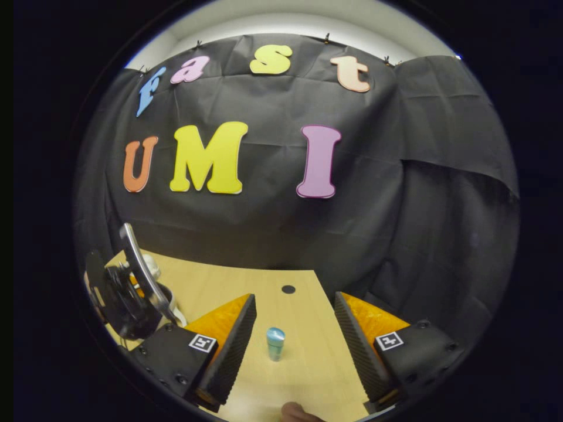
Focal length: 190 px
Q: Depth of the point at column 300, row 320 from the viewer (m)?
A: Approximately 0.511m.
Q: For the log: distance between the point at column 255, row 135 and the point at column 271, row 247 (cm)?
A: Approximately 50.3cm.
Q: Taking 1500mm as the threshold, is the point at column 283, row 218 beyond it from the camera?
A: No.
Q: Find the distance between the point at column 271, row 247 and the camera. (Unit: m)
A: Approximately 0.771m.
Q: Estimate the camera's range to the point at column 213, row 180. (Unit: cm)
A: Approximately 68.0cm.
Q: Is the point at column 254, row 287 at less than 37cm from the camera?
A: No.
